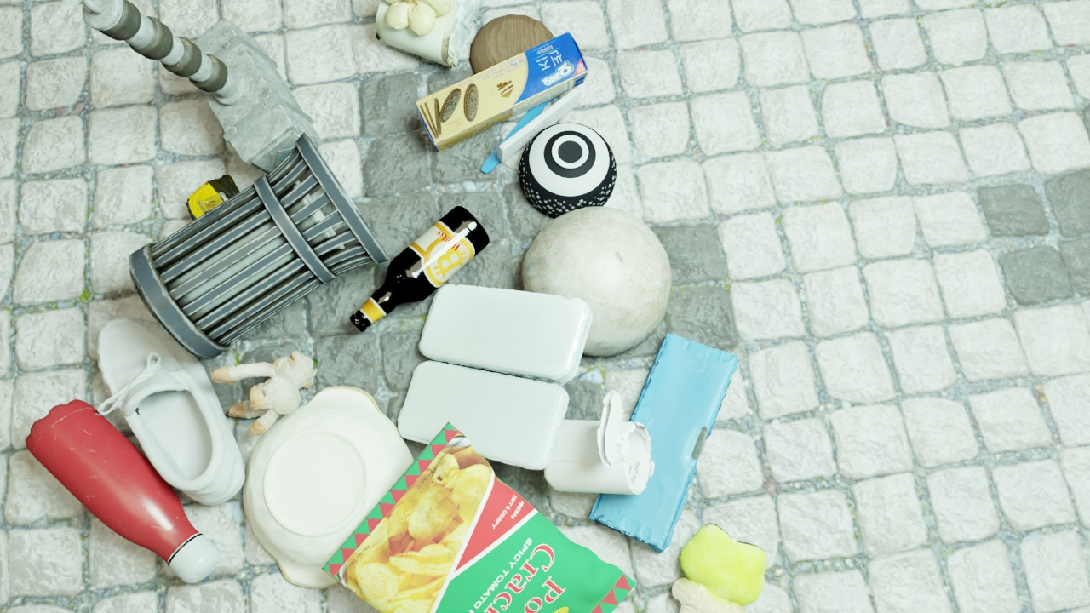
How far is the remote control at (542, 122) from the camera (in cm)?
96.4
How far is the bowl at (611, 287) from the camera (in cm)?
87.7
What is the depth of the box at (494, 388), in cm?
84.3
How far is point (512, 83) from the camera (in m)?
0.920
